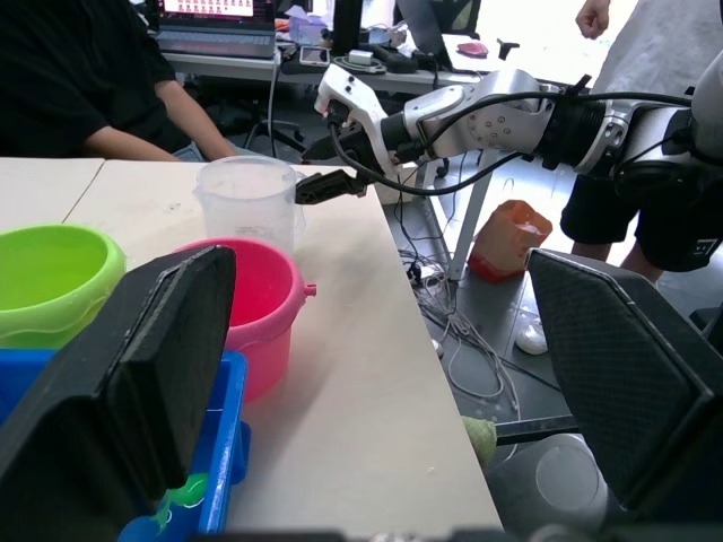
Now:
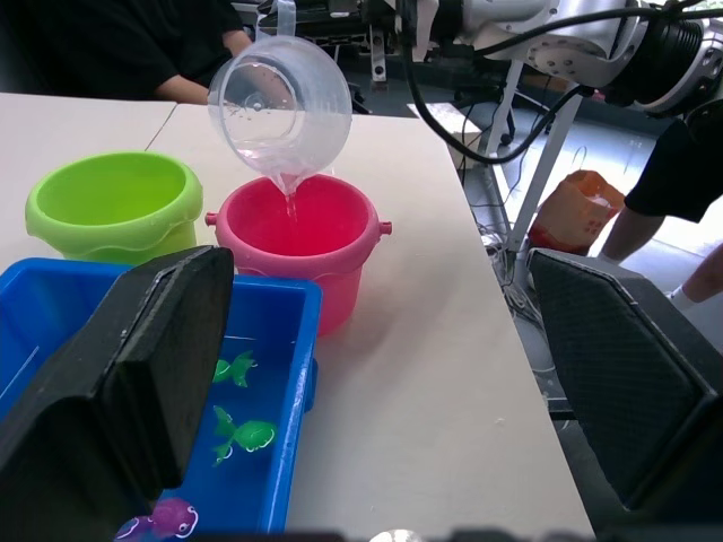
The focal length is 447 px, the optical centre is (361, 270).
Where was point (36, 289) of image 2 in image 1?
out of view
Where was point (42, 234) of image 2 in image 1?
out of view
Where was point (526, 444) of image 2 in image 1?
[456, 491]
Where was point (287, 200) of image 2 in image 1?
hidden
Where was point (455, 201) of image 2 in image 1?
[385, 249]
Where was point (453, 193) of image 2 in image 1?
[383, 241]
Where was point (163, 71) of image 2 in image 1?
[92, 123]
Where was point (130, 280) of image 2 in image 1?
on the gripper
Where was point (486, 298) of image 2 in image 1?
[416, 345]
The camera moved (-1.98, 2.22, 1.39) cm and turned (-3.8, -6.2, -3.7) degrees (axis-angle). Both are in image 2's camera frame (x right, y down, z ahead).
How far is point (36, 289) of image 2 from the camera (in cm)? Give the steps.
In image 1: out of view, so can't triangulate
Depth by eye ≈ 28.7 cm
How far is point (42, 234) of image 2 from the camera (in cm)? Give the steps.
In image 1: out of view, so can't triangulate
Depth by eye ≈ 29.6 cm
